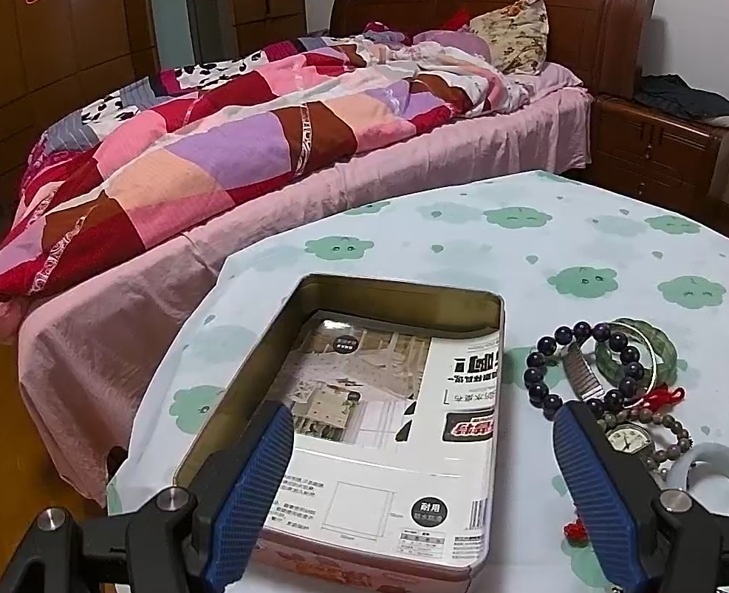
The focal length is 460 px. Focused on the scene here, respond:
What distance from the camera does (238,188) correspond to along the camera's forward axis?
2.976 feet

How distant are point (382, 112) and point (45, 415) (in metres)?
1.076

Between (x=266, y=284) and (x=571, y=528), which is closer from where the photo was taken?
(x=571, y=528)

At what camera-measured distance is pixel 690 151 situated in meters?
1.210

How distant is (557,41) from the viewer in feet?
5.061

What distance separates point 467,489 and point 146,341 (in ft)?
2.452

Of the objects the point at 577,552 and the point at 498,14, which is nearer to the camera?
the point at 577,552

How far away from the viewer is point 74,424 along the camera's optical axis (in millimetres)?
746

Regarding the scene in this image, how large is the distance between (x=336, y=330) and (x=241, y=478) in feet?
0.879

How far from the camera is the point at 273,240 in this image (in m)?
0.470

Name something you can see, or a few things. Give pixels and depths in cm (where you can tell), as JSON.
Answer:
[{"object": "dark bead bracelet", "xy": [537, 367]}, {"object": "open pink tin box", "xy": [342, 563], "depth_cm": 18.0}]

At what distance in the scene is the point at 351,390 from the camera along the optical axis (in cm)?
30.5

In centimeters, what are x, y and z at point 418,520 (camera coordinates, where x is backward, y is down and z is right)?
(-22.1, 12.0, 2.6)

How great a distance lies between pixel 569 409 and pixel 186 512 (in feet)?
0.297

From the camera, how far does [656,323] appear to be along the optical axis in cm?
31.7

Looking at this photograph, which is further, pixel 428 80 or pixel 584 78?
pixel 584 78

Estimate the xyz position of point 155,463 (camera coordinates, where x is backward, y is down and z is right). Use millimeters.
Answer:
(-263, 109, -140)

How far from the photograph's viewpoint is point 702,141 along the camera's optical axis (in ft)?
3.792
